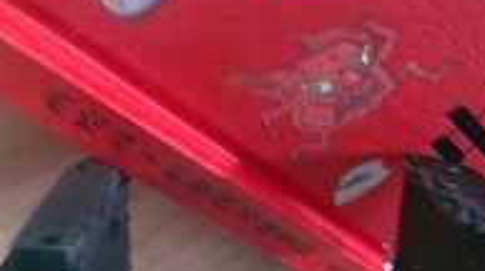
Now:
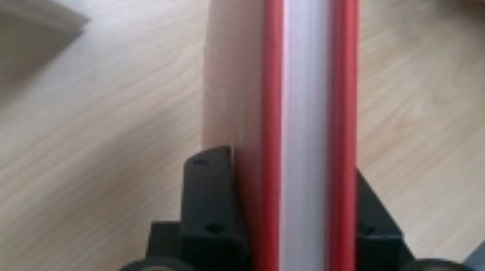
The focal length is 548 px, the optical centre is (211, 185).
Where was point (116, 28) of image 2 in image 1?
out of view
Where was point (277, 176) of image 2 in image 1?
moved
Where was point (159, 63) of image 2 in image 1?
out of view
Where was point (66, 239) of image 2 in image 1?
out of view
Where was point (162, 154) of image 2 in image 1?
out of view
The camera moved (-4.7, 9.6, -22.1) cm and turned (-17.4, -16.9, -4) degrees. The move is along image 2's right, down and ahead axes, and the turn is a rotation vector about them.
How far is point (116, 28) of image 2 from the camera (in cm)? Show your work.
In image 1: out of view, so can't triangulate
Estimated depth: about 33.8 cm
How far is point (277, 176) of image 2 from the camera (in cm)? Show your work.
In image 1: it moved, so can't triangulate
Estimated depth: about 7.4 cm
